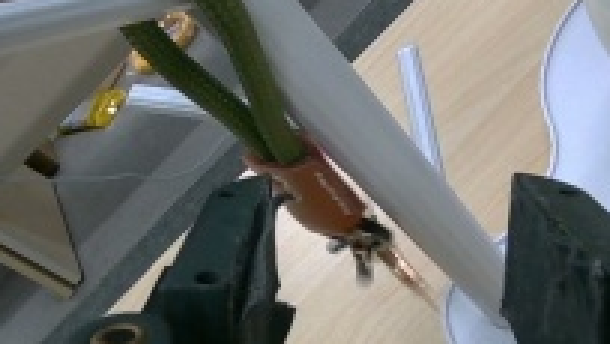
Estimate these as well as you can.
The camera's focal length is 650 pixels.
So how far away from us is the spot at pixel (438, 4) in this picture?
Somewhere near 0.40 metres.
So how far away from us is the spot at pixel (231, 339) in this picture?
Somewhere near 0.07 metres.
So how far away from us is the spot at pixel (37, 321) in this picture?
Somewhere near 1.71 metres.
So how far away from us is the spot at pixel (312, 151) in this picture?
Somewhere near 0.16 metres.
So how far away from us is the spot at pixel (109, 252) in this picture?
Somewhere near 1.70 metres.
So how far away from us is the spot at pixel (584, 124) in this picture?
Somewhere near 0.27 metres.
